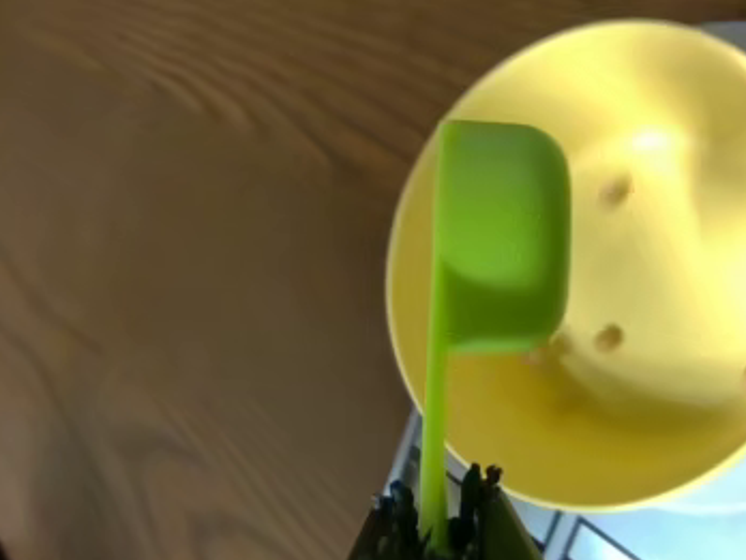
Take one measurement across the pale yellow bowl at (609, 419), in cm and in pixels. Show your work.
Actual span: about 11.2 cm
Edge pixels: (642, 22), (645, 502)
Span in pixels = sqrt((645 - 642)^2 + (502 - 22)^2) = 480 px
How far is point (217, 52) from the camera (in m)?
0.44
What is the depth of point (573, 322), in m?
0.21
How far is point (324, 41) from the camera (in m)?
0.37
